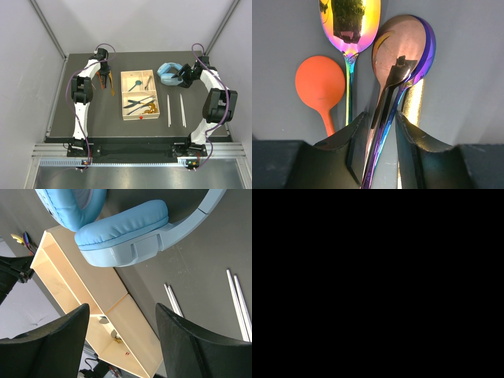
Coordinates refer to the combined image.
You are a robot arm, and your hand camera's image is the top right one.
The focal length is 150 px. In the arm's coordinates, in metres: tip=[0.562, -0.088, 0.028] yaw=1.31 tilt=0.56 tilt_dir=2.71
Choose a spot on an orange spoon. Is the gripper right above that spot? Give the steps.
Orange spoon: at (319, 82)
Spot straight below the gripper: (380, 114)
Offset right in the picture: about -0.050 m
Offset up in the picture: about 0.036 m
Picture right, in the arm's axes = (cos(yaw), sin(yaw)) = (cos(1.31), sin(1.31)) = (0.258, 0.966)
Picture up, in the arm's axes = (-sin(yaw), cos(yaw)) = (-0.966, 0.258)
Move = offset right * picture right + offset up * picture up = -0.050 * (0.258, 0.966) + 0.036 * (-0.966, 0.258) = (-0.048, -0.039) m
New position = tip + move = (0.562, -0.088) + (-0.048, -0.039) = (0.514, -0.127) m
Distance to move = sqrt((-0.048)^2 + (-0.039)^2) = 0.062 m
Lined up (within 0.02 m)? 0.062 >= 0.02, so no
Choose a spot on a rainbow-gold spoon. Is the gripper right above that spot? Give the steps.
Rainbow-gold spoon: at (350, 23)
Spot straight below the gripper: (380, 114)
Offset right in the picture: about -0.022 m
Offset up in the picture: about 0.079 m
Picture right, in the arm's axes = (cos(yaw), sin(yaw)) = (cos(1.31), sin(1.31)) = (0.258, 0.966)
Picture up, in the arm's axes = (-sin(yaw), cos(yaw)) = (-0.966, 0.258)
Move = offset right * picture right + offset up * picture up = -0.022 * (0.258, 0.966) + 0.079 * (-0.966, 0.258) = (-0.082, -0.001) m
New position = tip + move = (0.562, -0.088) + (-0.082, -0.001) = (0.480, -0.089) m
Distance to move = sqrt((-0.082)^2 + (-0.001)^2) = 0.082 m
Lined up (within 0.02 m)? 0.082 >= 0.02, so no
